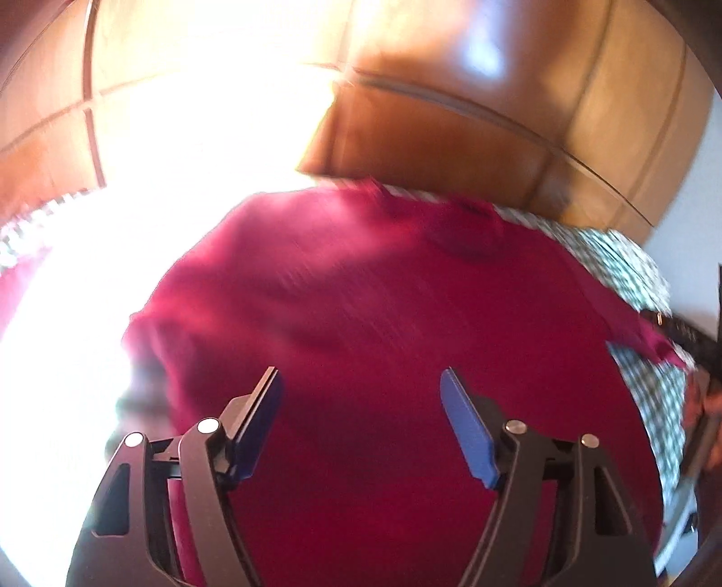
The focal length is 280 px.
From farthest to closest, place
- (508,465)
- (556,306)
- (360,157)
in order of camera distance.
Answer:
(360,157) > (556,306) > (508,465)

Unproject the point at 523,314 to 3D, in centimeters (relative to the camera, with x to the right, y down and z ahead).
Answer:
(15.9, 1.5, 23.0)

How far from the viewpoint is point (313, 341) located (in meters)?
0.172

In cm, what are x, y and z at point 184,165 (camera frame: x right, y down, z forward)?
(-24.8, -19.1, 30.0)

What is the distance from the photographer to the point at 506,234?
30.7 cm

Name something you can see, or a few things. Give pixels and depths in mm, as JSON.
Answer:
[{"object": "crimson knit garment", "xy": [384, 316], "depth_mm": 196}]

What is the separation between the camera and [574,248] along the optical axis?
1.341 feet

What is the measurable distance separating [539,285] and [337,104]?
1.094 ft

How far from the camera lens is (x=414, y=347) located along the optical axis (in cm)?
18.6

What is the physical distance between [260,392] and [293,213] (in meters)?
0.191

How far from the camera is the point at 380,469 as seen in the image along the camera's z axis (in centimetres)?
13.5

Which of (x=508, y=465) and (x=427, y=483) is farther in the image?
(x=427, y=483)

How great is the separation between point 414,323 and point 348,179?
0.271m

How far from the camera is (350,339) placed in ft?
0.587

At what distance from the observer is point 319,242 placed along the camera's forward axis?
22.6 centimetres

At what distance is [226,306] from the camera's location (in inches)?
6.58

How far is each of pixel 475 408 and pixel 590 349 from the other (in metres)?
0.259
